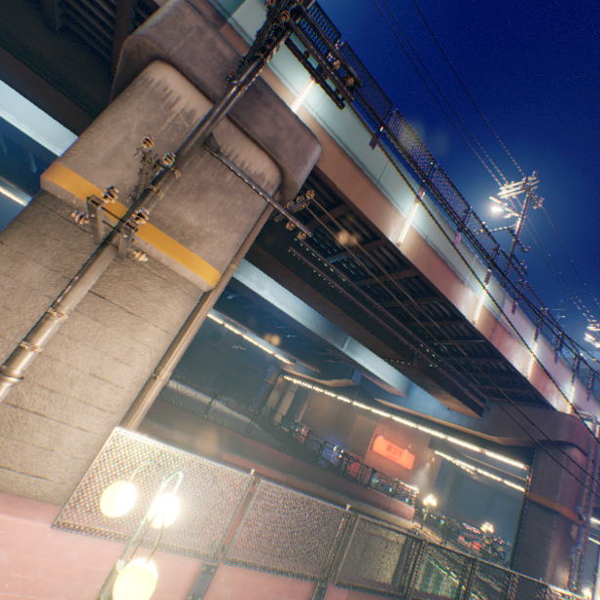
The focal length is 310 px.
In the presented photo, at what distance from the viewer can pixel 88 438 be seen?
519 centimetres

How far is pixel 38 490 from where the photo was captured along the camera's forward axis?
191 inches

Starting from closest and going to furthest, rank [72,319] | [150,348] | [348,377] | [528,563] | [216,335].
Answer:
[72,319] < [150,348] < [528,563] < [348,377] < [216,335]

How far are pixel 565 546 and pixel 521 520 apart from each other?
1.82m

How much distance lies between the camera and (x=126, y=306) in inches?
217

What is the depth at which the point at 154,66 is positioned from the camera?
232 inches

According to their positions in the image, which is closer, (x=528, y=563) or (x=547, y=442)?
(x=528, y=563)

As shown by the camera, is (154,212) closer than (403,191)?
Yes

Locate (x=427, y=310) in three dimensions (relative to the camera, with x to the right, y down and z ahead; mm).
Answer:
(5535, 460, 13399)

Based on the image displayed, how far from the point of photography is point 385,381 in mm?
22131

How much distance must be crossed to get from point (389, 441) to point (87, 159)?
113 feet

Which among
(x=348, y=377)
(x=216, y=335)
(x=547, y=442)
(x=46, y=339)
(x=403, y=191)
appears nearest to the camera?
(x=46, y=339)

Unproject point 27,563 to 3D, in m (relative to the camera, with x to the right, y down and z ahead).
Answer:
(-3.09, 3.00, 3.62)

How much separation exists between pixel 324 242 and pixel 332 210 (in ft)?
8.13

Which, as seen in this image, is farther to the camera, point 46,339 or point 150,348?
point 150,348

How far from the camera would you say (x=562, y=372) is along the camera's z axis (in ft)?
54.2

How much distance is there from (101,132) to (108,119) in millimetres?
303

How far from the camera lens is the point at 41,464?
487 centimetres

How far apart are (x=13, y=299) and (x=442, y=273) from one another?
11721 mm

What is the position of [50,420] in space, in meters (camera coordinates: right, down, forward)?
(-3.89, 1.88, 4.93)

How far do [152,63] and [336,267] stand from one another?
9.05 meters

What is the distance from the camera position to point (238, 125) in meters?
6.57

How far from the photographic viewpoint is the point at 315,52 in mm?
5455
